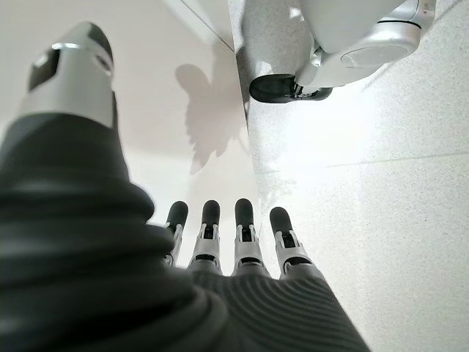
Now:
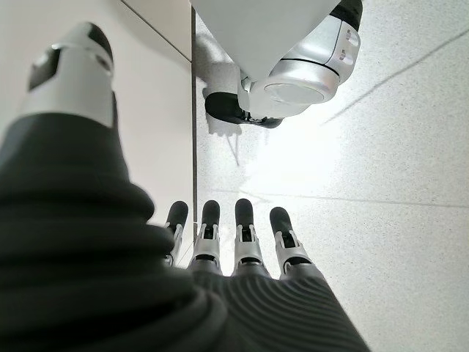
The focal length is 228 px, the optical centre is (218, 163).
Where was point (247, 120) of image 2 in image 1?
[296, 97]
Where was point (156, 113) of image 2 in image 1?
[225, 108]
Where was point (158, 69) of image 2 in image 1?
[220, 67]
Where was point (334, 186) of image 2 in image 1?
[397, 147]
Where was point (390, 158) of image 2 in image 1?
[456, 106]
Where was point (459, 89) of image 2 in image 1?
out of view
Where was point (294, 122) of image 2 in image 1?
[345, 89]
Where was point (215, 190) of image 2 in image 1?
[272, 171]
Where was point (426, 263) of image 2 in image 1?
out of view
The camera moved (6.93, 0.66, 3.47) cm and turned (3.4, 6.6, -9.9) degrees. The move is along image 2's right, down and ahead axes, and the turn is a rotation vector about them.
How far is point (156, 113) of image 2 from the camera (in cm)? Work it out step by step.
Match in image 1: (225, 108)
Lens distortion: small
Without the rotation = (225, 108) rotated by (-3.4, -6.6, 9.9) degrees = (207, 122)
Shift in x = 207 - 156 = 51 px
Pixels from centre = 207 - 218 = -11 px
Depth = (focal length · move right - pixels from centre · move ahead) / shift = (228 · 6.93 - (-11) · 3.47) / 51 = (1580.04 - (-38.17)) / 51 = 1618.21 / 51 = 31.7 cm
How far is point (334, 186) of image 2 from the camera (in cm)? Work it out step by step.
Match in image 1: (397, 147)
Lens distortion: too large to triangulate
Estimated depth ≈ 54.3 cm
